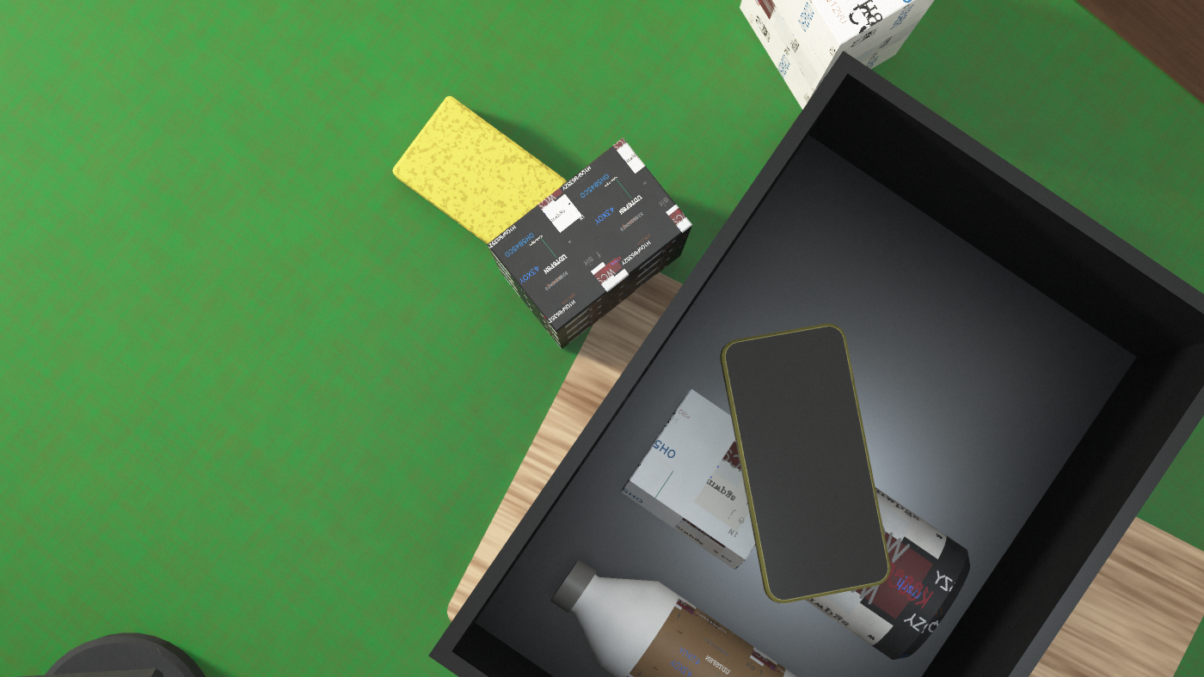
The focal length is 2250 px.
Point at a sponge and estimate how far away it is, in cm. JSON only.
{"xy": [474, 172], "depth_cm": 136.1}
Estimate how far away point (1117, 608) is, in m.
1.373
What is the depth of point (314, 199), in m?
1.390
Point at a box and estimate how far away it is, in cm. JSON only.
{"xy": [591, 243], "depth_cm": 121.1}
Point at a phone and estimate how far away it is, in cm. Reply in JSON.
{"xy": [805, 463], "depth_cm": 128.8}
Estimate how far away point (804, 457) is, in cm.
128.8
